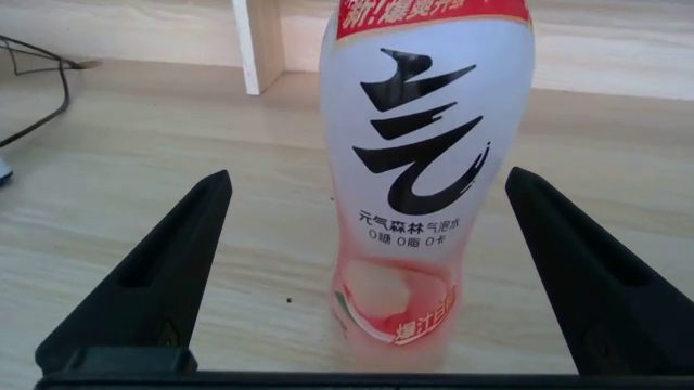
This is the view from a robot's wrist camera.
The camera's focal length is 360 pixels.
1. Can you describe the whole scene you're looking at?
A drink with a mostly white label and Chinese writing stands upright on a pale, wood-grained surface, between two dark gripper fingers. Behind it is a light wooden panel with an upright piece, and a thin dark cable lies off to the left.
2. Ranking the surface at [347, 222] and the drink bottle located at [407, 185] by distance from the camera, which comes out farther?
surface at [347, 222]
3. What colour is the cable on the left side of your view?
The cable is black.
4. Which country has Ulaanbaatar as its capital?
Mongolia
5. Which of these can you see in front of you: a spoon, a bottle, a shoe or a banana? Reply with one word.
Bottle
